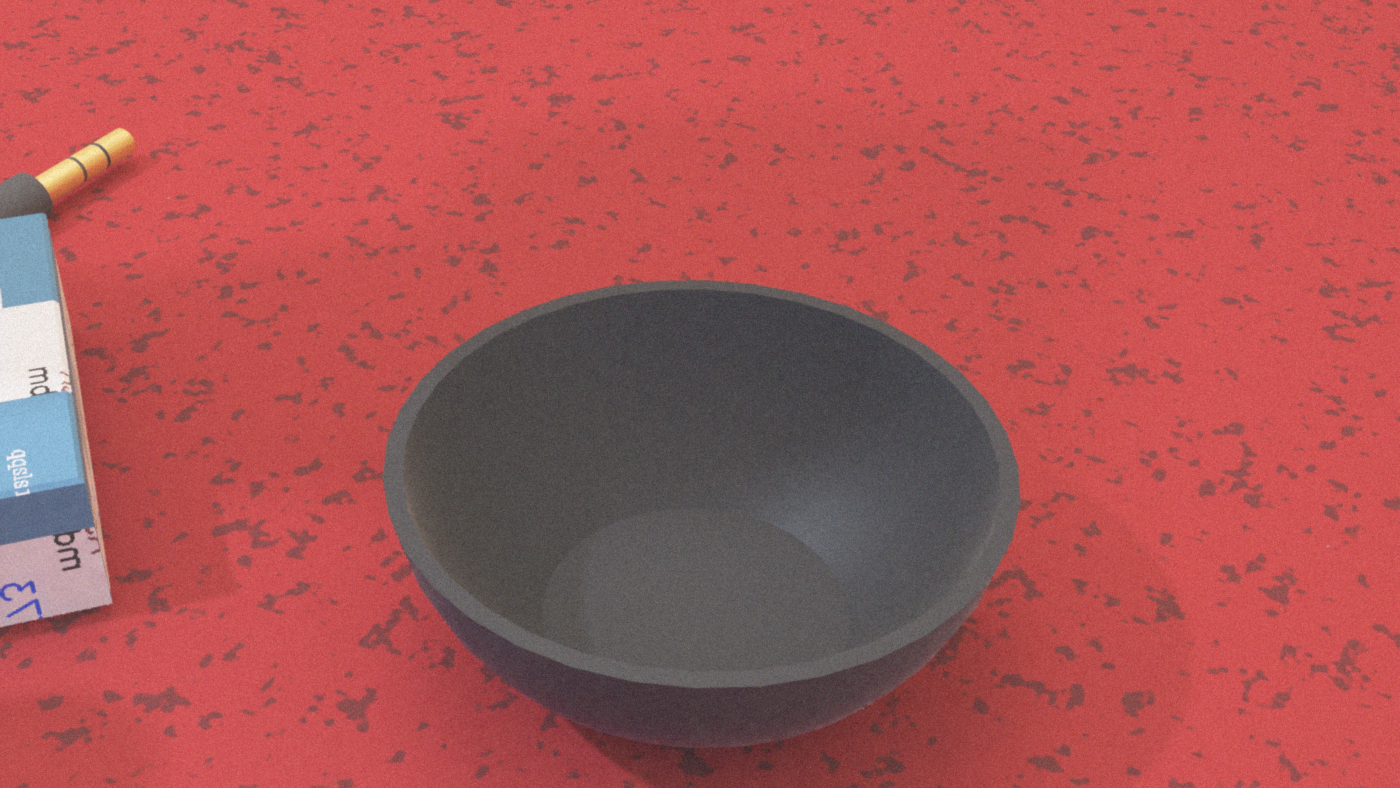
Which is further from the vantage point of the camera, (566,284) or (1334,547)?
(566,284)

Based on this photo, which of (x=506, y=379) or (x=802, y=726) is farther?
(x=506, y=379)

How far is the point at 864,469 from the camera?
1.011 ft

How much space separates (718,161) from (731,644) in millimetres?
166

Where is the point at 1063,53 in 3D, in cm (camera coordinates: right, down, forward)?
(9.8, -9.2, 47.6)

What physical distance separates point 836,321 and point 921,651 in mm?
77

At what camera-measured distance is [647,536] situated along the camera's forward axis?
1.016 feet

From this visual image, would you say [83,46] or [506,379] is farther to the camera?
[83,46]

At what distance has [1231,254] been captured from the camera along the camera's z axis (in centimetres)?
39.8

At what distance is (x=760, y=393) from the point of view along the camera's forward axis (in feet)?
1.040

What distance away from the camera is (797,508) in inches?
12.31

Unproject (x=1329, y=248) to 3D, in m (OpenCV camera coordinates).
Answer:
(0.143, -0.033, 0.402)

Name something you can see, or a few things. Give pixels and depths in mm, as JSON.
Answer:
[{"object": "bowl", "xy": [700, 507], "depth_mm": 316}]

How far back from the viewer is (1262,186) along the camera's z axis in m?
0.423

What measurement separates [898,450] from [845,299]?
8.0 centimetres

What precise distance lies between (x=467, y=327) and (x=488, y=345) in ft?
0.226

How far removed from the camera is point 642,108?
443 mm

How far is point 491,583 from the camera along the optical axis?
28.8cm
